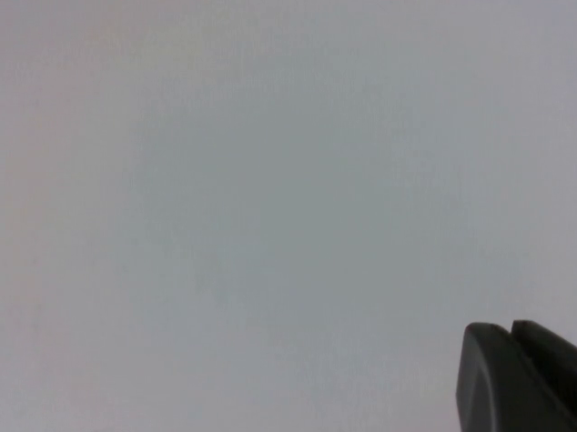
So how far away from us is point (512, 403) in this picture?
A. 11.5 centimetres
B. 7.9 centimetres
B.
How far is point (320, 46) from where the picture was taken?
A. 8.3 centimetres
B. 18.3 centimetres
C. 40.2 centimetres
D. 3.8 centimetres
C.
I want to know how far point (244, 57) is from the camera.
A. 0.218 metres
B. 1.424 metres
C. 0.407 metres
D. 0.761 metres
C.
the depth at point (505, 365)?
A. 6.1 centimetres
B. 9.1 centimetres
B.
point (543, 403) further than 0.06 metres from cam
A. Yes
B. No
A.
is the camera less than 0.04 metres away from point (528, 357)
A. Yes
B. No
B.
